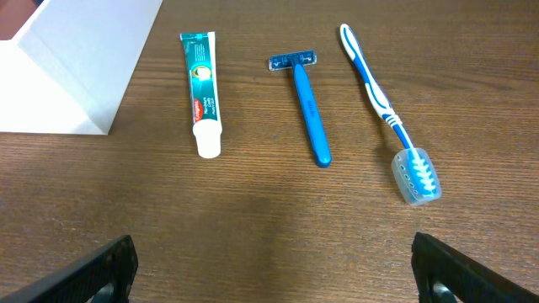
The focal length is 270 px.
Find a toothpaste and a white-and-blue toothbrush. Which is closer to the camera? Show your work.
Toothpaste: at (199, 41), depth ≈ 26.3 cm
White-and-blue toothbrush: at (416, 177), depth ≈ 17.2 cm
Compare the depths: 17.2 < 26.3
Closer: white-and-blue toothbrush
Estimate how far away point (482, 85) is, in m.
0.24
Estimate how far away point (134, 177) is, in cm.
20.7
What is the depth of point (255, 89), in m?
0.24
